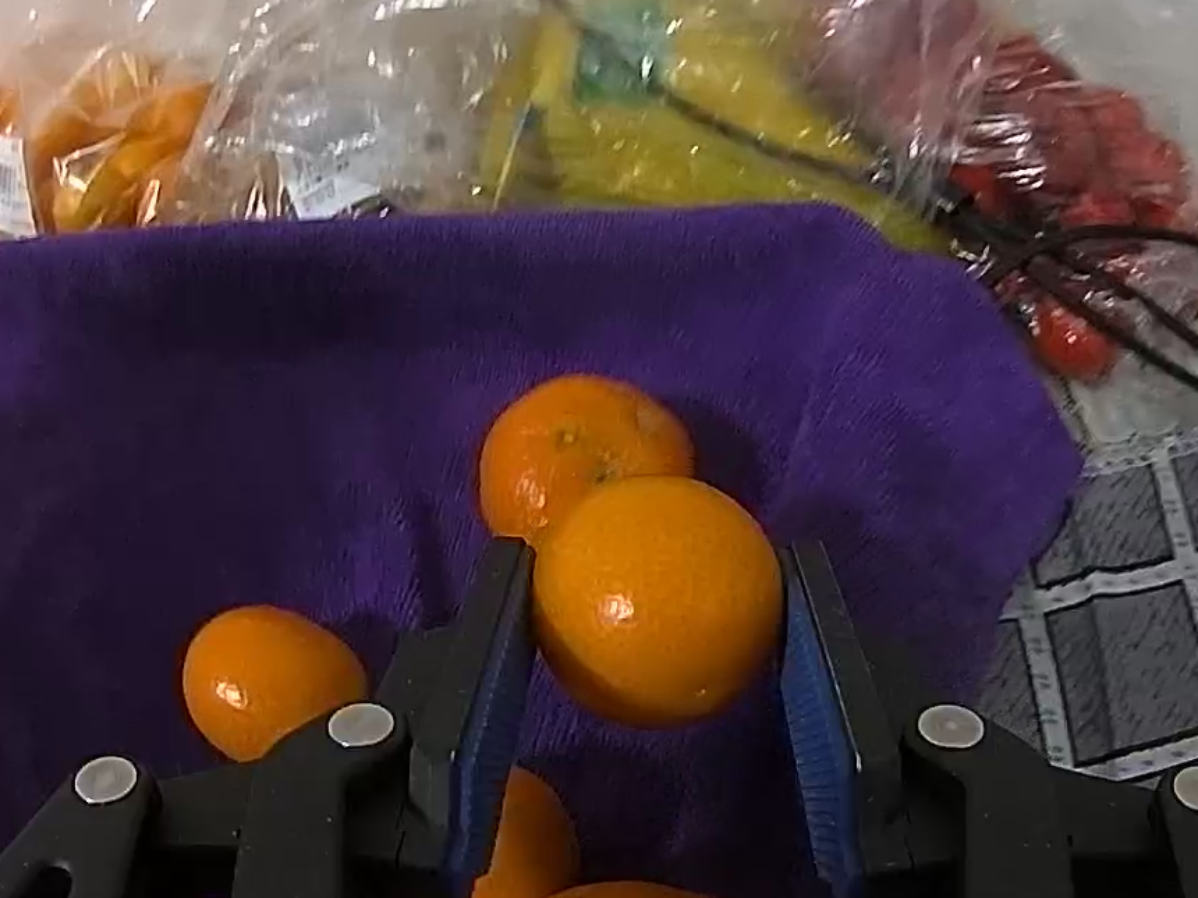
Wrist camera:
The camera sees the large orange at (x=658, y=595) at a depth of 4.0 in.
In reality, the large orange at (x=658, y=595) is 1.2 in wide.
